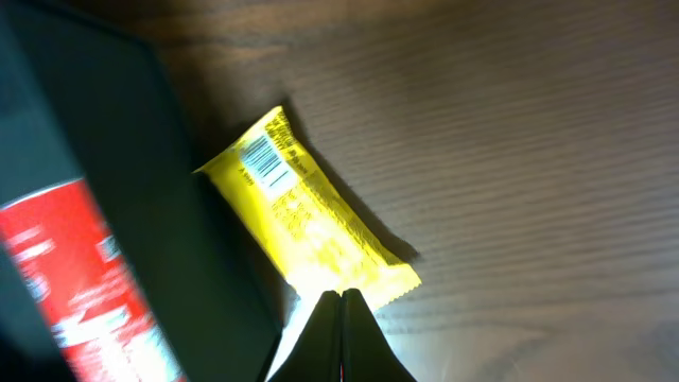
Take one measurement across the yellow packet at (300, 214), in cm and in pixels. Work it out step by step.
Physical size ~ 11.2 cm
Edges: (239, 139), (376, 308)
Apparent size = sqrt((376 - 239)**2 + (308 - 139)**2) = 218 px
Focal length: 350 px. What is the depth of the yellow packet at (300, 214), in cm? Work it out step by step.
Distance from the camera = focal length * physical size / apparent size = 350 * 11.2 / 218 = 18.0 cm
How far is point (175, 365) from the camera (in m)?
0.13
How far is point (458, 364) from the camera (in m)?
0.20
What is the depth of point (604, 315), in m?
0.18
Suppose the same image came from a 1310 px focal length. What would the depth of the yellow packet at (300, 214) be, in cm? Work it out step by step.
Distance from the camera = focal length * physical size / apparent size = 1310 * 11.2 / 218 = 67.3 cm
